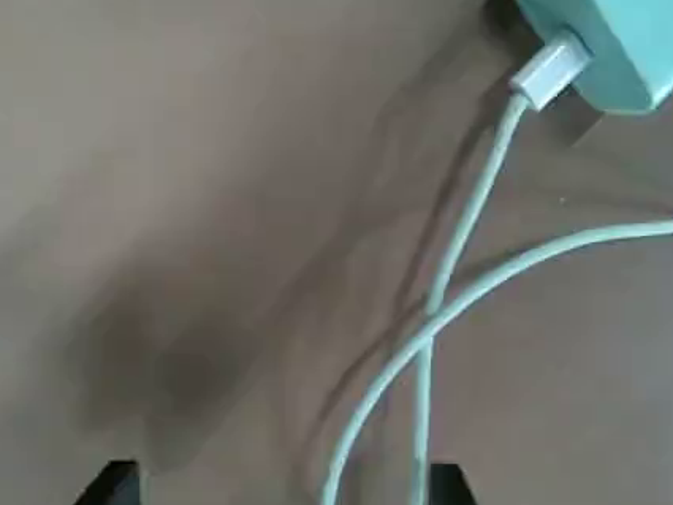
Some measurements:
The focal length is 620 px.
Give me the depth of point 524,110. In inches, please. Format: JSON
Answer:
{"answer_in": 6.2}
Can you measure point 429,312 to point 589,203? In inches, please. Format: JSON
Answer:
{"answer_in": 2.1}
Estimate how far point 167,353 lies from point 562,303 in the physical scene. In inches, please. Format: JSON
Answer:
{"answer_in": 4.3}
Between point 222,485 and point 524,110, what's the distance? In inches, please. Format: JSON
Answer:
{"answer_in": 5.1}
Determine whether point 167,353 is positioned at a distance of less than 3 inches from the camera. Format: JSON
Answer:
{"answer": false}
